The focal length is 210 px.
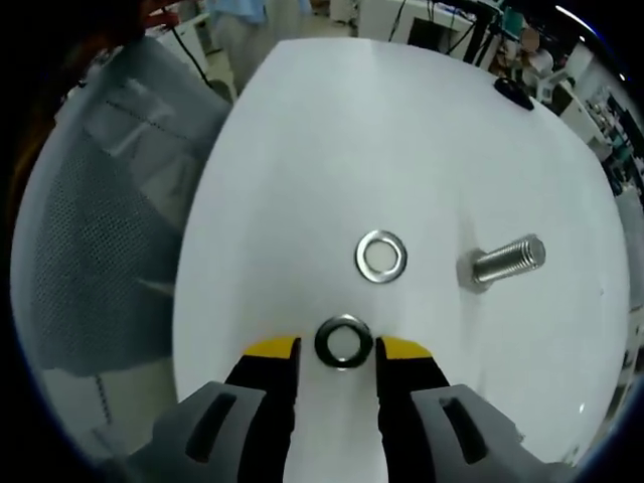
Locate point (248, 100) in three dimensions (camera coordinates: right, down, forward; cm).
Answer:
(-9.4, -16.7, 19.0)

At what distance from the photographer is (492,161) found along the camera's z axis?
16.2 cm

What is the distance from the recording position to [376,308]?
127mm

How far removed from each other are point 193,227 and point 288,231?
8.1 centimetres

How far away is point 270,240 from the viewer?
141 mm

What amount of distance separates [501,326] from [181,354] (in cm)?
24.7

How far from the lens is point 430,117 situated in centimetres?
17.7

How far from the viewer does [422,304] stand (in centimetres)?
12.7

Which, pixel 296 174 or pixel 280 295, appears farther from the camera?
pixel 296 174

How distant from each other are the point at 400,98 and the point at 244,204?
0.199m

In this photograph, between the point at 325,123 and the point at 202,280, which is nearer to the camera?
the point at 202,280

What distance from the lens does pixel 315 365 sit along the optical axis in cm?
11.7

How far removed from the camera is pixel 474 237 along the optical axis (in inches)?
5.47

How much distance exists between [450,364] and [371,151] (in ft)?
0.569

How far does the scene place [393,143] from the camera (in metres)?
0.164

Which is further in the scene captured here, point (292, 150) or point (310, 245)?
point (292, 150)

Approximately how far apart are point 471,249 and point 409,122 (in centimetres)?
13.2

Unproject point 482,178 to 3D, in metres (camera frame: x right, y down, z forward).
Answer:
(0.142, -0.063, 0.155)

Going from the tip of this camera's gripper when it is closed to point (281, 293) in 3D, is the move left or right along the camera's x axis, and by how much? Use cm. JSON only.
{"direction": "left", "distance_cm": 3.5}

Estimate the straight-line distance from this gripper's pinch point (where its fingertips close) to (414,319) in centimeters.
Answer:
5.2

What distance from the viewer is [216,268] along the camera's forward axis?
136mm

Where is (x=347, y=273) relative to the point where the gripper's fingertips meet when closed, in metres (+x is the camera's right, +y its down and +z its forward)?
(0.007, -0.045, 0.008)

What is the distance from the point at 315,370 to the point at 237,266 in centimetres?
8.6

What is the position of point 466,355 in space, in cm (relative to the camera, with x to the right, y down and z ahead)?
(9.7, 7.8, 11.4)

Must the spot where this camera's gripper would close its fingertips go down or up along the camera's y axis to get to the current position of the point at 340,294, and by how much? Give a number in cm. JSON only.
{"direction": "up", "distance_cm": 3.2}
